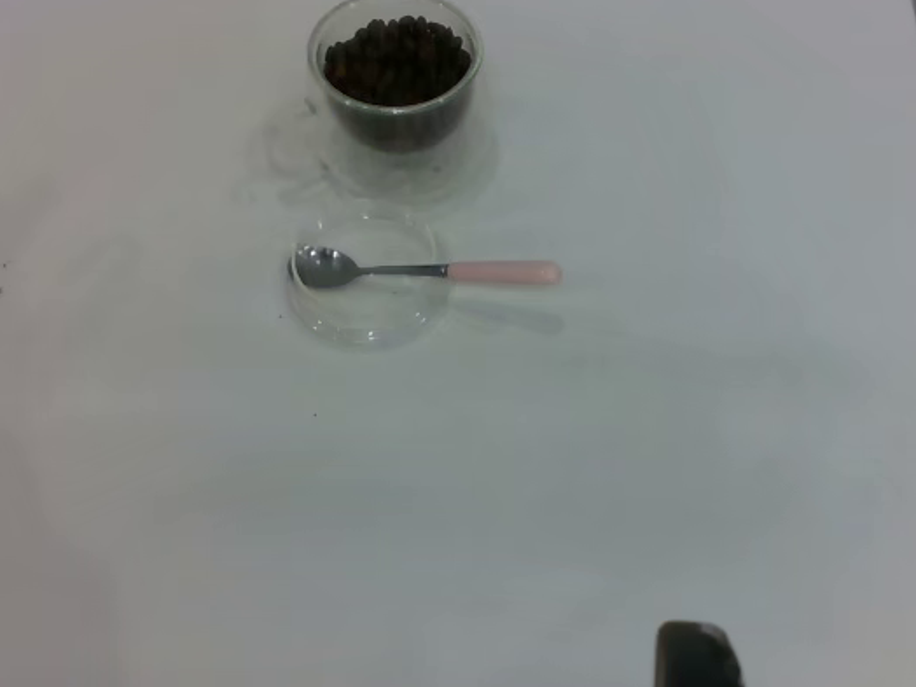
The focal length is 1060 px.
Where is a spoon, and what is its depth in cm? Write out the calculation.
Location: (322, 266)
Edges: (291, 265), (558, 282)
Size in pixels = √((558 − 291)² + (282 − 265)²) = 268 px
Real size ≈ 13.9 cm
Distance = focal length × real size / size in pixels = 1060 × 13.9 / 268 = 55.0 cm
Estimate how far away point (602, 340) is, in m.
0.543
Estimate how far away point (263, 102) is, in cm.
61.9
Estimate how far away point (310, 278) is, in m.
0.552
